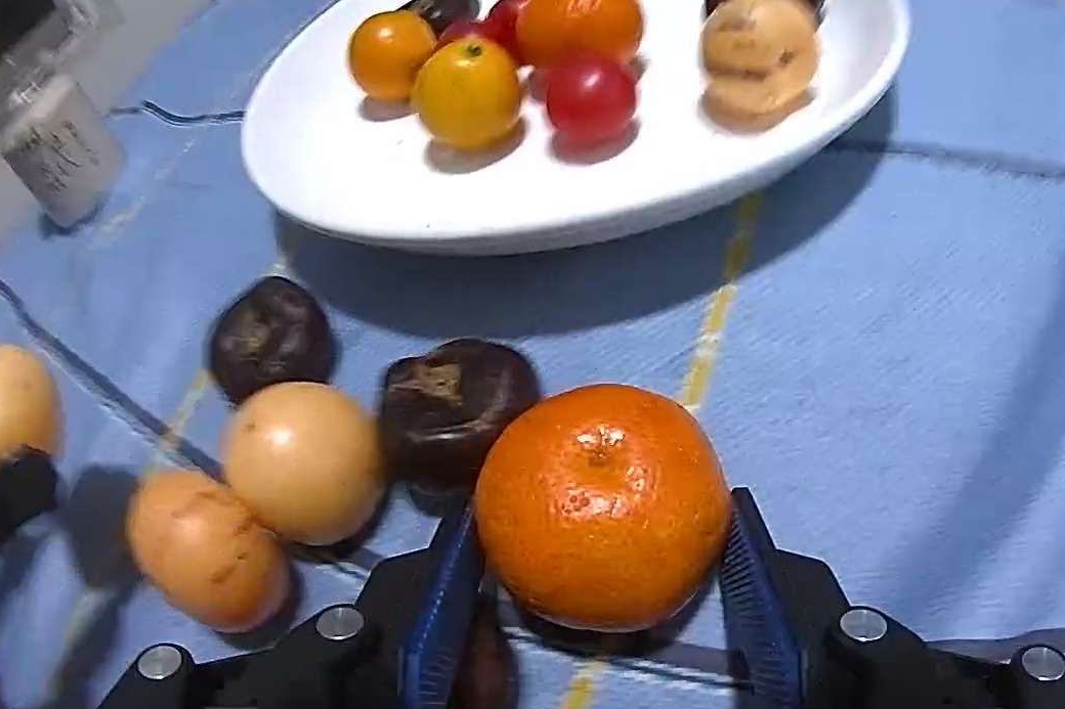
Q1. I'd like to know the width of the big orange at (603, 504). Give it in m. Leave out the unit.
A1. 0.044

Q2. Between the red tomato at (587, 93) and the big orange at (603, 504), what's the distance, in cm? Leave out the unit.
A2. 12.9

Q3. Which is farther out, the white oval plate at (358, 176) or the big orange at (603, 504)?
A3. white oval plate

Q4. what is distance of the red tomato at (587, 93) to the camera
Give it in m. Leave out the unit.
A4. 0.179

